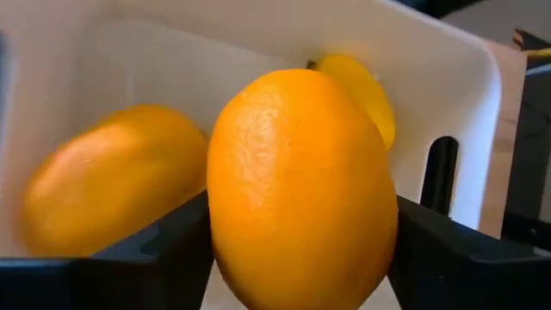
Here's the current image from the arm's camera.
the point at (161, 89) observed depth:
5.8 inches
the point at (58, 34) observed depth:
4.5 inches
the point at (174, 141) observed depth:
4.4 inches
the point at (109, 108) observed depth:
5.5 inches
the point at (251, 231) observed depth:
2.6 inches
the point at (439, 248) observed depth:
2.6 inches
